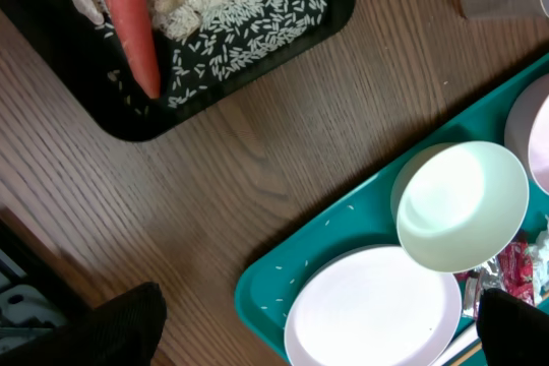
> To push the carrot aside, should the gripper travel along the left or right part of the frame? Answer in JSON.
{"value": "left"}
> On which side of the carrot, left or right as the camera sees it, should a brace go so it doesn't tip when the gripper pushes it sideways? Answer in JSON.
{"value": "left"}
